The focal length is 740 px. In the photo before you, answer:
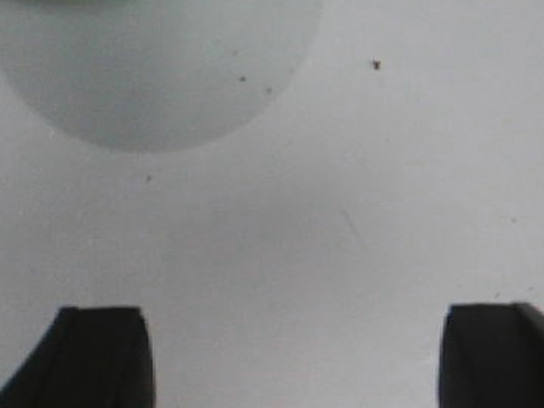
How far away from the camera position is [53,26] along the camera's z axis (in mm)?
297

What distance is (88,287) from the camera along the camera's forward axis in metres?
0.284

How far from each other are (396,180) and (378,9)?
0.232ft

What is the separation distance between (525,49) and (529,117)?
0.092ft

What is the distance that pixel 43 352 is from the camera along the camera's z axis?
99 millimetres

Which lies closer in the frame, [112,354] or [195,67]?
[112,354]

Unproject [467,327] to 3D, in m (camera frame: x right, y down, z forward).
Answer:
(0.027, 0.017, 0.104)

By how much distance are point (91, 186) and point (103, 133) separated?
21 millimetres

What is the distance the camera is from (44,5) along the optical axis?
0.979 ft

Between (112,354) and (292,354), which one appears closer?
(112,354)

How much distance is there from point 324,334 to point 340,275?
2.3cm

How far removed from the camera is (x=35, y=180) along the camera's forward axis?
0.289 metres

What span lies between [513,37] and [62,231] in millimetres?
194

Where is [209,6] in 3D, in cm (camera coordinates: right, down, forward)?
(-2.5, -8.0, 29.8)

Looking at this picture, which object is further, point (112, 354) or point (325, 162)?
point (325, 162)

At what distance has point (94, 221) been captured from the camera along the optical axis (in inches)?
11.30

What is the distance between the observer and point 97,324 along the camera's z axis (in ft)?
0.344

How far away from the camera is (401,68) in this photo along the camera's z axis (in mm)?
295

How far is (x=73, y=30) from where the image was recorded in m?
0.297

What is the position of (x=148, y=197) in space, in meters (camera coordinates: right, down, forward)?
(-0.048, -0.003, 0.288)

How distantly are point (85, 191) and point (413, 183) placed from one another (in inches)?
5.00
